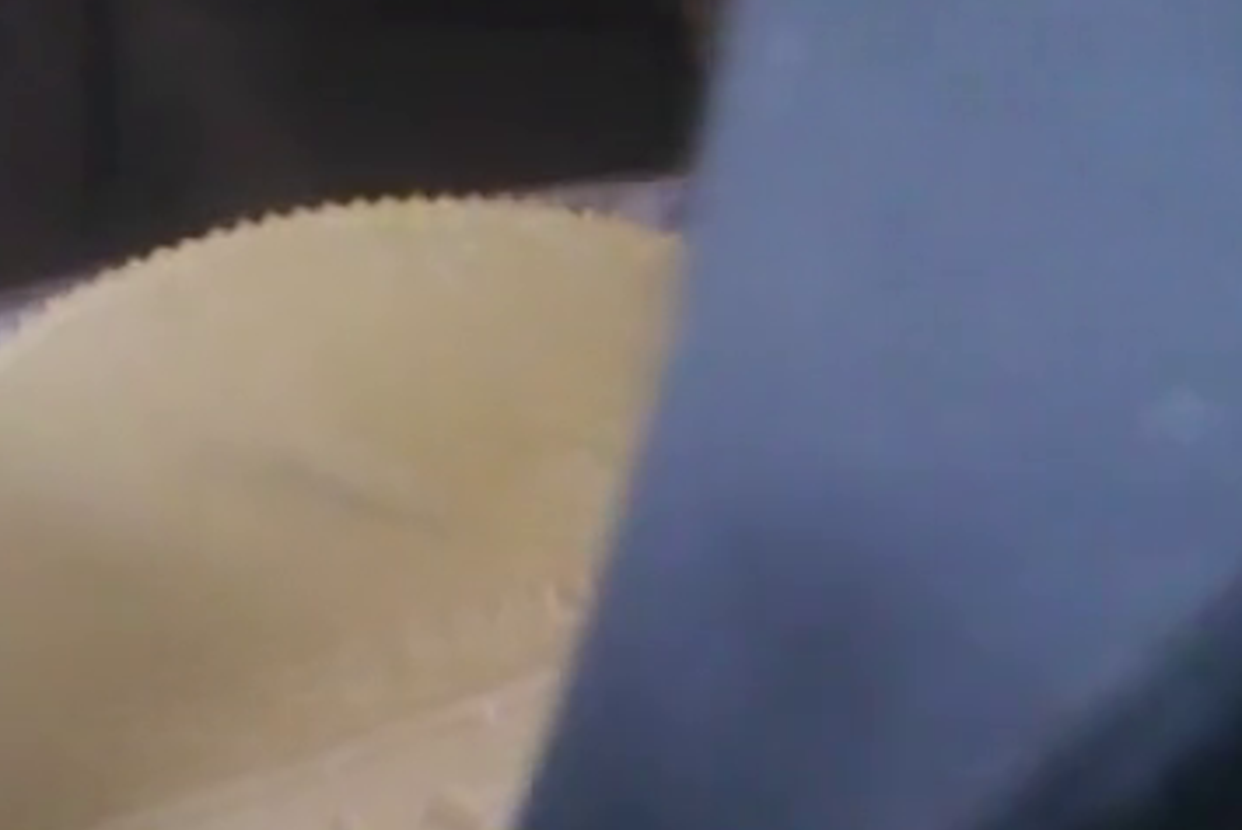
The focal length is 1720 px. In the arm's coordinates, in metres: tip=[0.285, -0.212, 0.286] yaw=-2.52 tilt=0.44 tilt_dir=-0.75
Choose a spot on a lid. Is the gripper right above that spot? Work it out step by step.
Lid: pixel (187, 621)
Spot straight below the gripper: (448, 787)
Gap right in the picture ~ -0.012 m
Gap up in the picture ~ 0.014 m
Picture right, in the arm's axes = (cos(yaw), sin(yaw)) = (cos(-2.52), sin(-2.52)) = (-0.813, -0.582)
Picture up, in the arm's axes = (-sin(yaw), cos(yaw)) = (0.582, -0.813)
Move = gap right * picture right + gap up * picture up = -0.012 * (-0.813, -0.582) + 0.014 * (0.582, -0.813) = (0.018, -0.004) m
Goal = tip + move = (0.285, -0.212) + (0.018, -0.004) = (0.303, -0.216) m
Distance to move = sqrt(0.018**2 + (-0.004)**2) = 0.018 m
Lined up (within 0.02 m)? 0.018 < 0.02, so yes
